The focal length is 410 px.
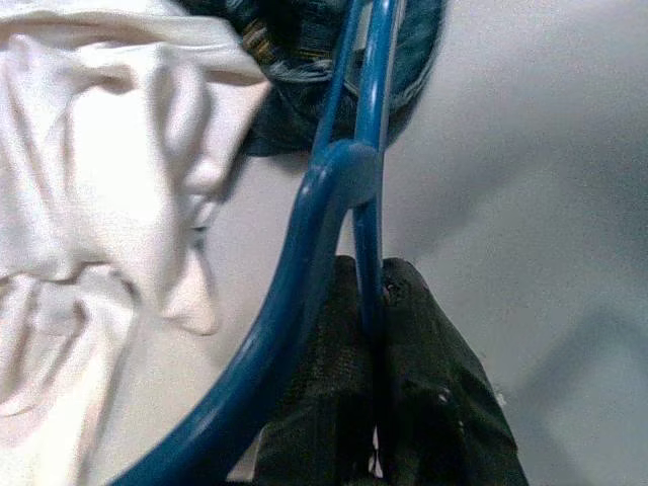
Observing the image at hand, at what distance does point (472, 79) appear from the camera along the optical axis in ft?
0.468

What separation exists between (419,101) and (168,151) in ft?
0.310

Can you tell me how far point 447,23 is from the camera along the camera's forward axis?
0.151m

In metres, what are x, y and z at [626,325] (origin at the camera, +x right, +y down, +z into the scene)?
(0.081, 0.022, 0.111)

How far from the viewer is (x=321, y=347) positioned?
0.210 ft

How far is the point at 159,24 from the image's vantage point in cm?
15.0

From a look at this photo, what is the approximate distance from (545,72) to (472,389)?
11.7cm

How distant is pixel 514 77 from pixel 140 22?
0.133m

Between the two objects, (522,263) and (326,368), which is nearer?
(326,368)

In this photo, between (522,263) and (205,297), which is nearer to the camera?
(522,263)

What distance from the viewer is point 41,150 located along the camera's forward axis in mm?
158

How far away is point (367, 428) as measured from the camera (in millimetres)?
62

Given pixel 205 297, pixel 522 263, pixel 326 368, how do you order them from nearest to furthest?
pixel 326 368 → pixel 522 263 → pixel 205 297

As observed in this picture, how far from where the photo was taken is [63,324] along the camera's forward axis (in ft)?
0.619

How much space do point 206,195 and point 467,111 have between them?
0.107m

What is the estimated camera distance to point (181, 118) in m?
0.154

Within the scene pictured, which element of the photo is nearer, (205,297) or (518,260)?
(518,260)

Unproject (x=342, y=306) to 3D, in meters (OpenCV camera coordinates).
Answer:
(0.003, 0.011, 0.071)

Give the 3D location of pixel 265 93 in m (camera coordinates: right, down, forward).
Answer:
(-0.023, -0.057, 0.159)

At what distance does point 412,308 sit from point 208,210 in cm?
12.9

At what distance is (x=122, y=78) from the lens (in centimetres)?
15.4

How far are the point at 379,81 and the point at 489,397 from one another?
0.176 ft

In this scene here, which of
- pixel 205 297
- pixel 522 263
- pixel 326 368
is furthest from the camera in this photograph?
pixel 205 297
